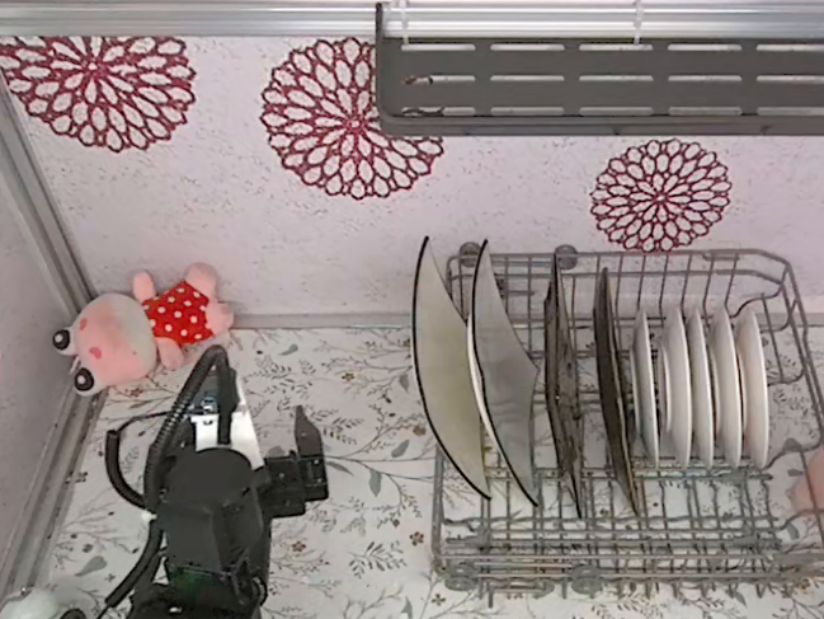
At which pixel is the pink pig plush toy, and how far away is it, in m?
(116, 342), 1.121 m
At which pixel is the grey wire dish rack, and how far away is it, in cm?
(587, 440), 109.7 cm
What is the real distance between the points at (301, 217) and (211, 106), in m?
0.168
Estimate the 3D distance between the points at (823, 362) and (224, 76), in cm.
78.8
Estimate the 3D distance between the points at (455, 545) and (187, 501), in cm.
43.0
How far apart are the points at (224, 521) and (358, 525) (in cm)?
40.6
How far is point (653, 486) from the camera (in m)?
1.076
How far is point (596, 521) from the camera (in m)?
1.042
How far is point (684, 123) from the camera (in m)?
0.945
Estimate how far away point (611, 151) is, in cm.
109.8
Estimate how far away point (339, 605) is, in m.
0.980
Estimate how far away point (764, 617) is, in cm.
96.7
